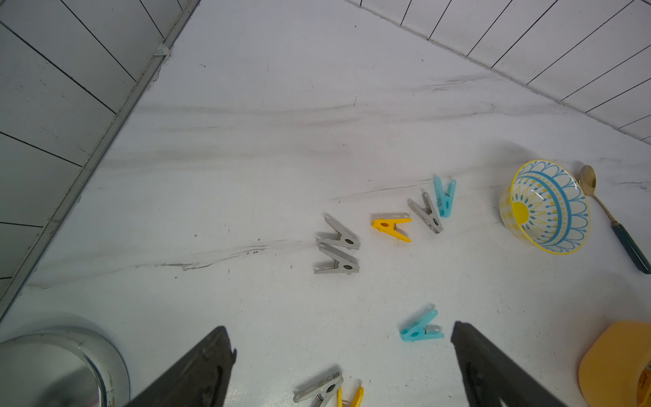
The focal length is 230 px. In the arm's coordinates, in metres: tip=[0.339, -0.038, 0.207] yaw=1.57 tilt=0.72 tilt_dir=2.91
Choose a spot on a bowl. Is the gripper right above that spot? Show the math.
Bowl: at (543, 202)
Where the gripper would land: (303, 285)
Offset right in the image ~ 0.354 m
Offset up in the image ~ 0.106 m
Image right, in the arm's axes = (cos(yaw), sin(yaw)) = (cos(1.57), sin(1.57)) = (0.001, 1.000)
Image up, in the arm's axes = (-sin(yaw), cos(yaw)) = (-1.000, 0.001)
Move = offset right * image right + offset up * image up = 0.354 * (0.001, 1.000) + 0.106 * (-1.000, 0.001) = (-0.106, 0.354) m
New position = tip + move = (0.339, -0.038) + (-0.106, 0.354) = (0.233, 0.316) m
Distance to move = sqrt((-0.106)**2 + 0.354**2) = 0.370 m
Lined up (within 0.02 m)? 0.370 >= 0.02, so no
